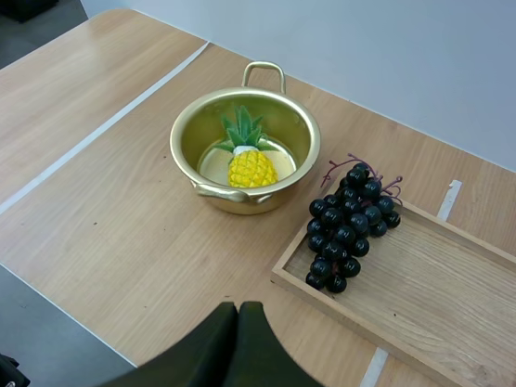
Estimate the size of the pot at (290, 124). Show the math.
Real size ≈ 16.2 cm
Edge pixels: (212, 91), (285, 200)
Size in pixels = √((285 − 212)² + (200 − 91)²) = 131 px
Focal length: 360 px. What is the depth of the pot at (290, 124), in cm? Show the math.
Depth = focal length × real size / size in pixels = 360 × 16.2 / 131 = 44.5 cm
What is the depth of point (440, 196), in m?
0.45
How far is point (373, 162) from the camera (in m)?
0.48
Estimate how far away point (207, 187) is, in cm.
33.6
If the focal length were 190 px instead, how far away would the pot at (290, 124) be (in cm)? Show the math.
Depth = focal length × real size / size in pixels = 190 × 16.2 / 131 = 23.5 cm
